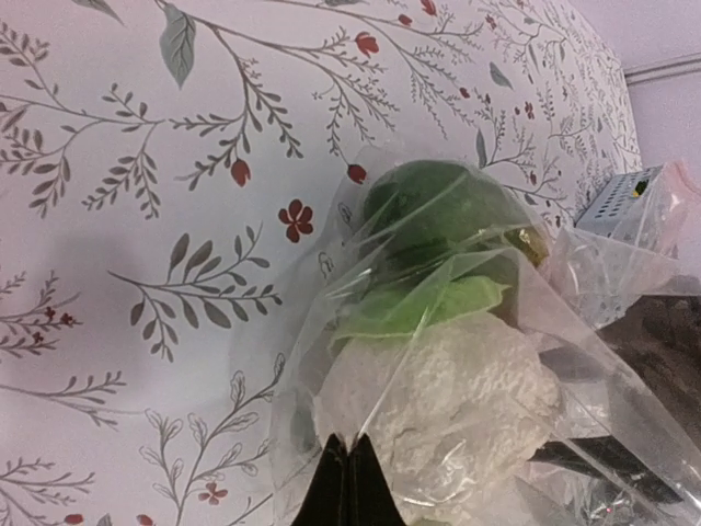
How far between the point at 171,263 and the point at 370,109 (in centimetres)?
11.9

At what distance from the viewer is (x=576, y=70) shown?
1.168 ft

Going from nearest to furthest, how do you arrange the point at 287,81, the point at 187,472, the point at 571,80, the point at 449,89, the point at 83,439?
1. the point at 83,439
2. the point at 187,472
3. the point at 287,81
4. the point at 449,89
5. the point at 571,80

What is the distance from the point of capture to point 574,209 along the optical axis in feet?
1.047

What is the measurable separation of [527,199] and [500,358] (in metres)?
0.190

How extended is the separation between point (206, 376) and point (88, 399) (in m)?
0.048

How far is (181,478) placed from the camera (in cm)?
12.4

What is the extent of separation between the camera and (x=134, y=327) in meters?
0.118

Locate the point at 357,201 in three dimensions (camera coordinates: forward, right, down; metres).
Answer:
(0.173, 0.005, -0.026)

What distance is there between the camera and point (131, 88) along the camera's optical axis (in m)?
0.115

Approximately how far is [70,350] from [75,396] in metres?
0.017

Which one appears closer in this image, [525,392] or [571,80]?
[525,392]

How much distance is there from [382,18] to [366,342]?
17.8 cm

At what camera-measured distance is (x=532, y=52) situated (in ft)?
0.942

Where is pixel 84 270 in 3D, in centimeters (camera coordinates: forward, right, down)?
(10.8, -9.1, 0.4)

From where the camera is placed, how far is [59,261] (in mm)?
103

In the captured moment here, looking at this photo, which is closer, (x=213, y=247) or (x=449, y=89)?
(x=213, y=247)

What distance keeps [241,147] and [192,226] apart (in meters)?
0.037

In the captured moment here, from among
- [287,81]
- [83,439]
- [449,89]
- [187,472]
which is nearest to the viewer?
[83,439]

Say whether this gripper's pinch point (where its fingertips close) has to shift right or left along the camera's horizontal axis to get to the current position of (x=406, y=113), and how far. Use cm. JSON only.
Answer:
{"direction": "right", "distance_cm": 3.2}

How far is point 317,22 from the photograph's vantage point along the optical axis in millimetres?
160

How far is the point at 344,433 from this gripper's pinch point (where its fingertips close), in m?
0.009

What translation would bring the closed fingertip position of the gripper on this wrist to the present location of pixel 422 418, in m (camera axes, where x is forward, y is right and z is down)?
(0.010, 0.022, -0.005)

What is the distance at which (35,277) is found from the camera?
98mm

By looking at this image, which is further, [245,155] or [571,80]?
[571,80]

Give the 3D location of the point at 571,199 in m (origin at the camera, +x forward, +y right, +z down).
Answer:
(0.314, 0.216, -0.056)

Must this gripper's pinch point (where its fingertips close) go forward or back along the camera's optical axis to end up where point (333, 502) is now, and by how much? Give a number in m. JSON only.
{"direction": "back", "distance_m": 0.030}
